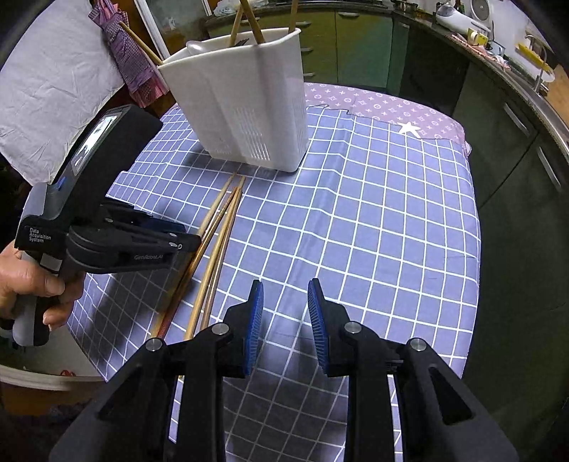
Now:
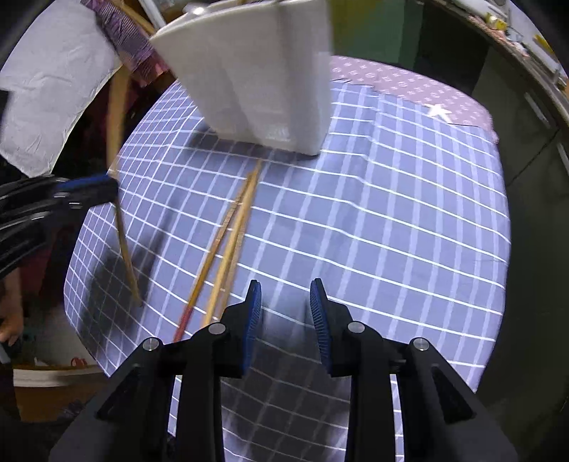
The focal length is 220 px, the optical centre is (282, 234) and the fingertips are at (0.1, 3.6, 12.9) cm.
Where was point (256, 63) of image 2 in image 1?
[241, 93]
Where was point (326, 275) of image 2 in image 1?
[300, 272]
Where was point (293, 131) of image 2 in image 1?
[272, 151]
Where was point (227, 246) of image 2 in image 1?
[214, 248]
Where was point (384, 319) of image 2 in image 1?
[357, 312]
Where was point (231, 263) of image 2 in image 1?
[216, 263]
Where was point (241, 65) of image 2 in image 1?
[229, 95]
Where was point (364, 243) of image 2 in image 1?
[332, 244]
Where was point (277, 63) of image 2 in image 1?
[257, 94]
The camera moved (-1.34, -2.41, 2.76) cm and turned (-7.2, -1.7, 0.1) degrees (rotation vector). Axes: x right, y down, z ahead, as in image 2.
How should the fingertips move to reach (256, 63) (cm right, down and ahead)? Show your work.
Match in image 1: (241, 93)
Lens distortion: too large to triangulate
Depth by eye ≈ 11.6 cm
Right of the camera ≈ -1.7 cm
Down from the camera ≈ -11.8 cm
Offset = (right, down, depth) - fingertips = (-1.7, -11.8, 11.6) - (0.1, 3.6, 12.9) = (-1.8, -15.4, -1.3) cm
Between the fingers? no
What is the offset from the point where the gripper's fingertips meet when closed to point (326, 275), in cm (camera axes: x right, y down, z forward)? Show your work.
Match in image 1: (300, 272)
Lens distortion: small
Without the rotation = (300, 272) rotated by (7.2, 1.7, -0.1) degrees = (306, 244)
Shift in y = 244 - 275 = -31 px
Pixels from centre = 244 - 234 = 10 px
Depth = (focal length * move down - pixels from centre * move ahead) / shift = (220 * (-2.41) - 10 * 2.76) / (-31) = (-530.2 - 27.6) / (-31) = -557.8 / (-31) = 18.0 cm
Right of the camera = (x - centre x) * depth / focal length = (326 - 282) * 18.0 / 220 = 3.6 cm
Down from the camera = (y - centre y) * depth / focal length = (275 - 234) * 18.0 / 220 = 3.4 cm
Offset = (right, down, depth) - fingertips = (3.6, 3.4, 18.0) - (0.1, 3.6, 12.9) = (3.5, -0.2, 5.1) cm
Between the fingers? no
